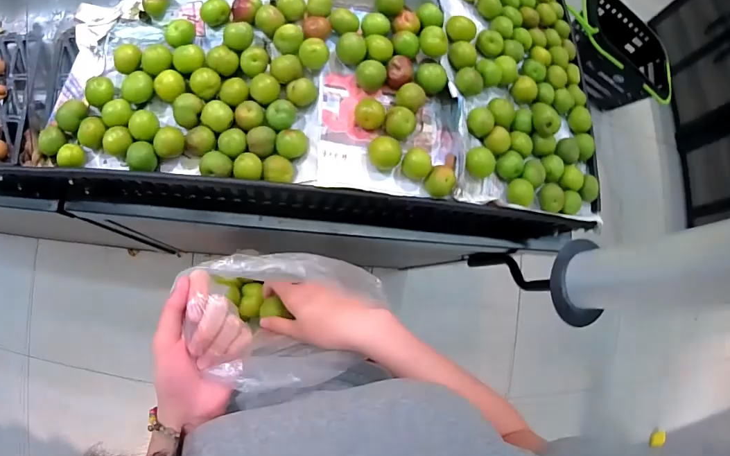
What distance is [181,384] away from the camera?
0.276 m

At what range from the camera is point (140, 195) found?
52.8 centimetres

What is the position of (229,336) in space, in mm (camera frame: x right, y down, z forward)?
(-95, 79, 288)

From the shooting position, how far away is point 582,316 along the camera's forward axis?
53.1 centimetres

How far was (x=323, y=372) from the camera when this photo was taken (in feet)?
1.183

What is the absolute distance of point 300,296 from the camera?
42.0 cm

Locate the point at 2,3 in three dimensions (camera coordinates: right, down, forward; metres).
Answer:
(-0.526, -0.349, 0.401)

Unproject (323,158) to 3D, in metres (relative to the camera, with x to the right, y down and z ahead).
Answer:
(-0.046, -0.078, 0.474)

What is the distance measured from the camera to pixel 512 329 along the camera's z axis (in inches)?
59.79

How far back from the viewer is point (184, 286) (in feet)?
0.935

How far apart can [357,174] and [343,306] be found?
0.157 meters

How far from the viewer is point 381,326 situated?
39.1 cm

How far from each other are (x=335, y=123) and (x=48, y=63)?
405mm

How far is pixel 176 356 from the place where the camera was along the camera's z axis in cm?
27.6

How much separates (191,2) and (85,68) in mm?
167
